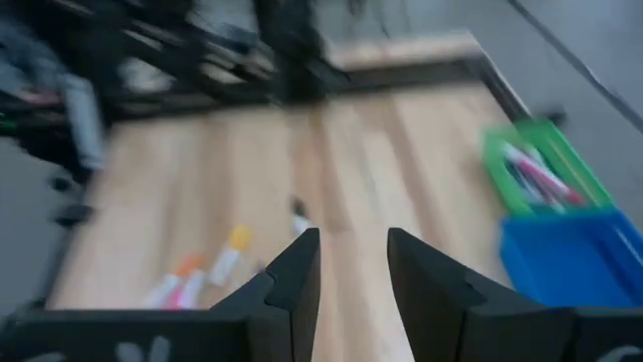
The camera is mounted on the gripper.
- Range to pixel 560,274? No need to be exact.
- It's 41 centimeters away.
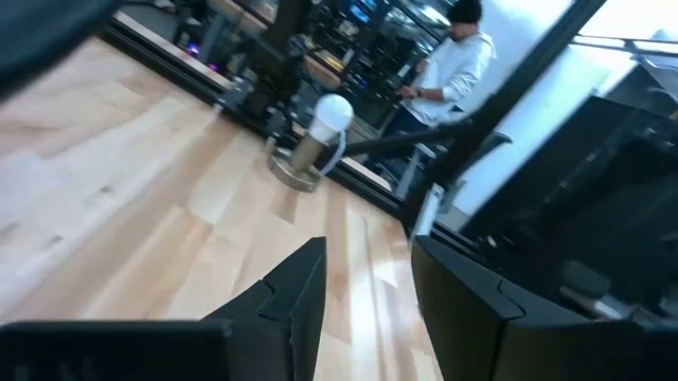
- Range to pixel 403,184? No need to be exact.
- It's 213 centimeters away.
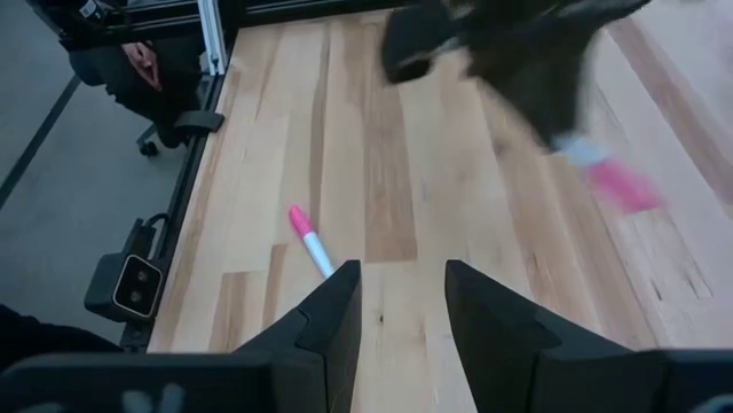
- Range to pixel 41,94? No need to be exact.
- It's 197 centimeters away.
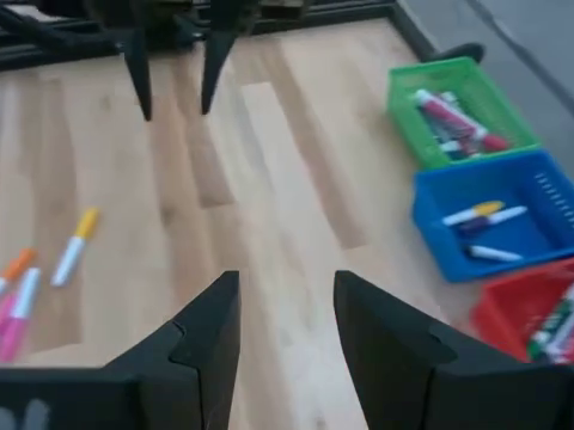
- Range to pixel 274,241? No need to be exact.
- It's 41 centimeters away.
